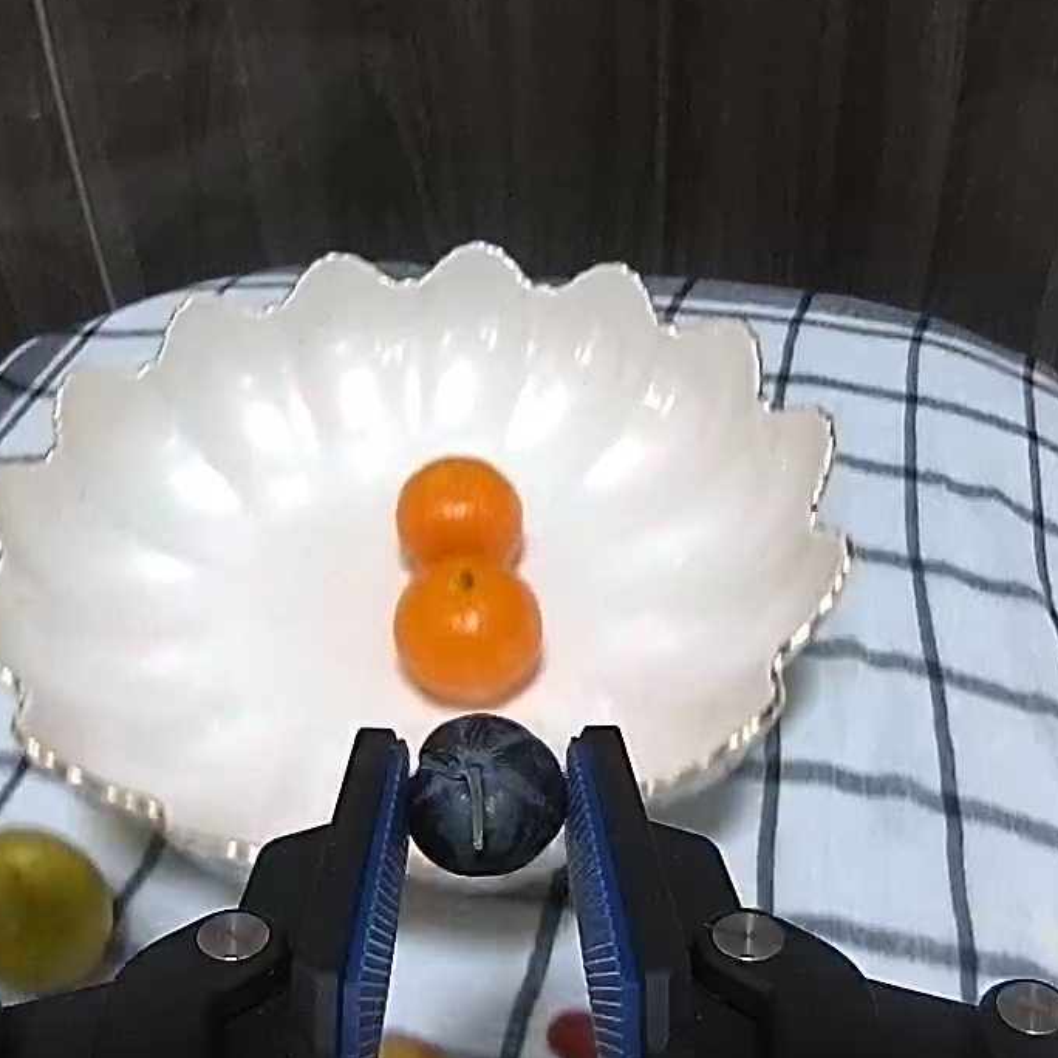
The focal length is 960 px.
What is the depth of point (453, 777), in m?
0.11
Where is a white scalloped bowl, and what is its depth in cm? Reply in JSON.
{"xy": [183, 608], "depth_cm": 33.4}
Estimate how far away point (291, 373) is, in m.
0.39
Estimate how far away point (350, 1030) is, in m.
0.07
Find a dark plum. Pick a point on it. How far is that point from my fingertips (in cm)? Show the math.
Where the fingertips would meet: at (490, 764), depth ≈ 12.9 cm
Dark plum: at (484, 783), depth ≈ 11.3 cm
Ahead = object depth − fingertip depth = 11.3 − 12.9 = -1.6 cm
Right of the fingertips ≈ -0.1 cm
Down from the fingertips ≈ -0.2 cm
Total distance = √(ahead² + right² + down²) = √((-1.6)² + (-0.1)² + (-0.2)²) = 1.6 cm
